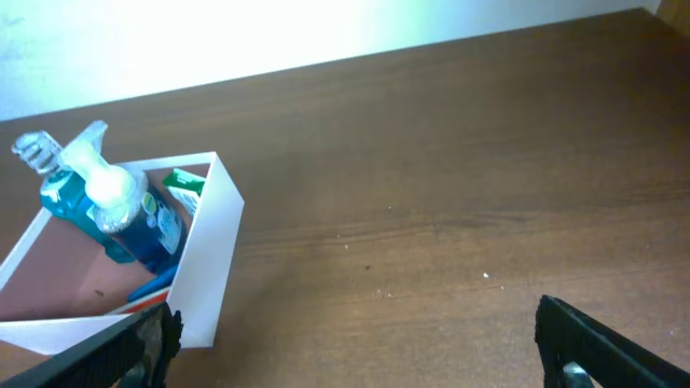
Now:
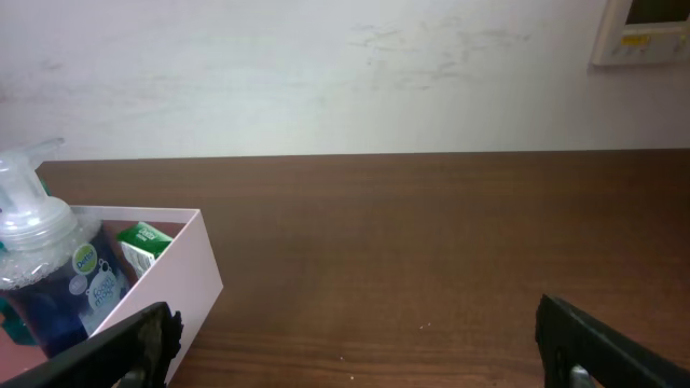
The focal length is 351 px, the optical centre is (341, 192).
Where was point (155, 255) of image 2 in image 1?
[198, 193]
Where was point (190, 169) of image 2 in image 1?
[181, 102]
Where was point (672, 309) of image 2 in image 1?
[561, 167]
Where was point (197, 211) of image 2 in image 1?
[215, 154]
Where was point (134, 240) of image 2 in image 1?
[177, 184]
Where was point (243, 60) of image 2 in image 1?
out of view
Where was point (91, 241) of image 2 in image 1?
[147, 190]
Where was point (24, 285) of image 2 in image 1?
[123, 228]
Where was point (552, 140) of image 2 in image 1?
[503, 22]
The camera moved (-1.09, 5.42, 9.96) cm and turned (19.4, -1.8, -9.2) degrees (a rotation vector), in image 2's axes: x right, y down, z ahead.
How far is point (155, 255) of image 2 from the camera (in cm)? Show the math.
In image 1: (198, 193)
Lens distortion: small
With the camera's turn undone = (198, 193) rotated by (-19.4, 1.8, 9.2) degrees = (196, 292)
Disparity in x = 196 - 155 = 41 px
Pixels from centre = 196 - 341 = -145 px
Depth = (focal length * move right - pixels from centre * move ahead) / disparity = (351 * (-1.09) - (-145) * 9.96) / 41 = (-382.59 - (-1444.2)) / 41 = 1061.61 / 41 = 25.9 cm
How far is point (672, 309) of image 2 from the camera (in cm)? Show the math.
In image 1: (561, 167)
Lens distortion: small
With the camera's turn undone = (561, 167) rotated by (-19.4, 1.8, 9.2) degrees = (580, 329)
Disparity in x = 580 - 672 = -92 px
Pixels from centre = 580 - 341 = 239 px
Depth = (focal length * move right - pixels from centre * move ahead) / disparity = (351 * (-1.09) - 239 * 9.96) / (-92) = (-382.59 - 2380.44) / (-92) = -2763.03 / (-92) = 30.0 cm
